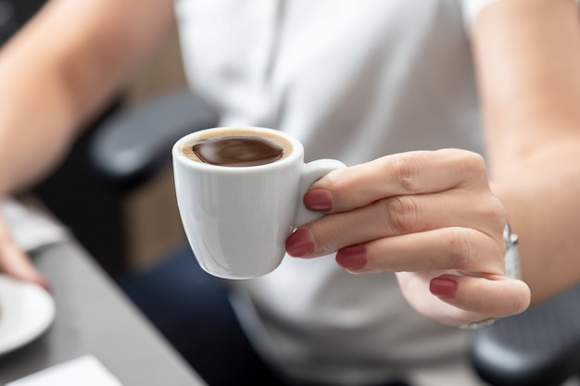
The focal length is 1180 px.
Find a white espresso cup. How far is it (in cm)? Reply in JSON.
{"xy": [243, 203], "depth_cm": 49.7}
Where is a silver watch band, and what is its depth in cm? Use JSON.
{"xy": [510, 270], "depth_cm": 58.2}
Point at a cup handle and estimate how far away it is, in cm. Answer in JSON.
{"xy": [306, 183], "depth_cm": 51.1}
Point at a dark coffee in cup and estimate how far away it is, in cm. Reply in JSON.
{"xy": [238, 148], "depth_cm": 51.1}
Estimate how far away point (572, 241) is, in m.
0.622
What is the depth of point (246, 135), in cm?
52.3
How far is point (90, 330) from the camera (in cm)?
65.8
